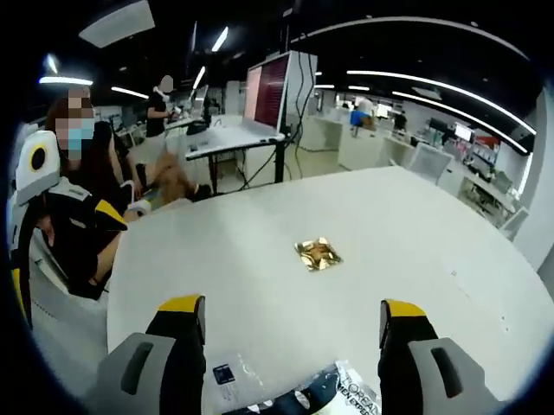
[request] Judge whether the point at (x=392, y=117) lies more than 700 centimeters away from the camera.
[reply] No
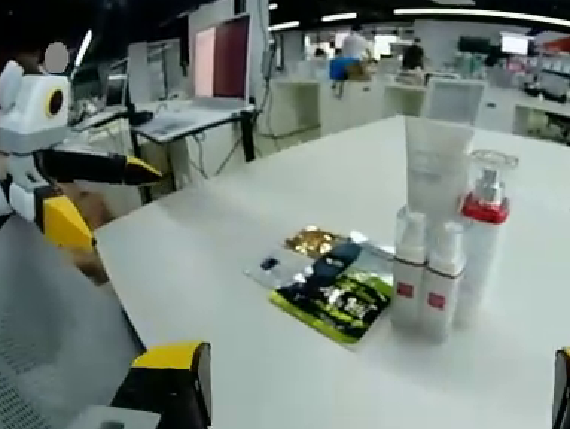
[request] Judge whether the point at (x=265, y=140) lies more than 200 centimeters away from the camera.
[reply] Yes
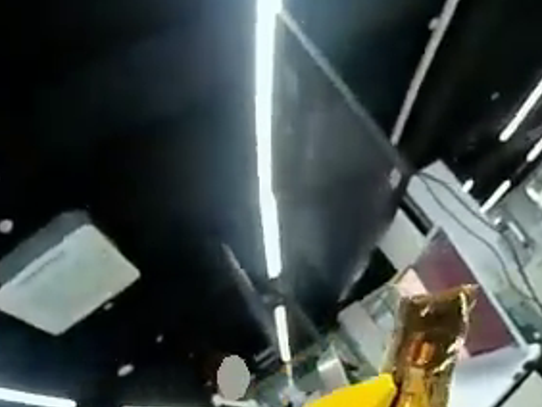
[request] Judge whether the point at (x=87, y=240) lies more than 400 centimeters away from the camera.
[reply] No
